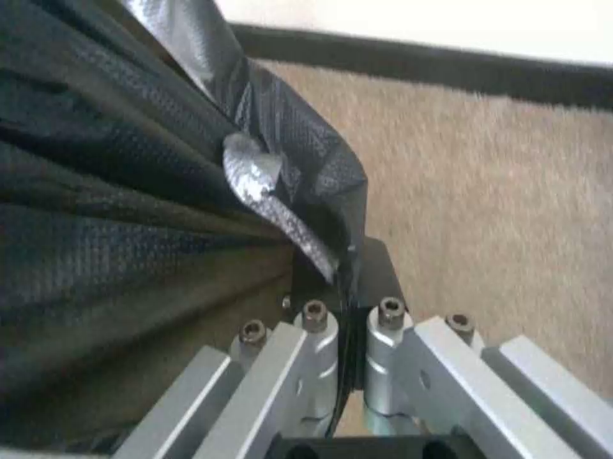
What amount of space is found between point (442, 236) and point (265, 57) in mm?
382

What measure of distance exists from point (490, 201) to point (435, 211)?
0.238 feet

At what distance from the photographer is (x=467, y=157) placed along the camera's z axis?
0.437 meters

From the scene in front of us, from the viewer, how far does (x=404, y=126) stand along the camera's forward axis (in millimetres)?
461

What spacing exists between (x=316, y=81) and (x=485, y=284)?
341 millimetres

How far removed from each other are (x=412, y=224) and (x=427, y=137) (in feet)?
0.341

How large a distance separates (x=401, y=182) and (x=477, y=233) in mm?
112

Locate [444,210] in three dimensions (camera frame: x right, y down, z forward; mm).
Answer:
(187, -21, 426)

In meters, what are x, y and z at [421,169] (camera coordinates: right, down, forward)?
(0.162, -0.065, 0.444)

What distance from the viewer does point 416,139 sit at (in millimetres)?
454

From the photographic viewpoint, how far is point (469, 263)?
40.6 centimetres

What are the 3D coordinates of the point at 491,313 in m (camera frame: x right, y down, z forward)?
(0.230, 0.079, 0.387)

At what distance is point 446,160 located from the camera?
1.446 feet

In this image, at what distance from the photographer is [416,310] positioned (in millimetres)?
402

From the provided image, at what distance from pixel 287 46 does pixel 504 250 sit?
1.349ft

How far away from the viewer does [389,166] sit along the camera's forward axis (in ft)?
1.480

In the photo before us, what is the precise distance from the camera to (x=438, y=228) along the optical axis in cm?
42.2

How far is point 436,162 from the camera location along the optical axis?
0.443 m
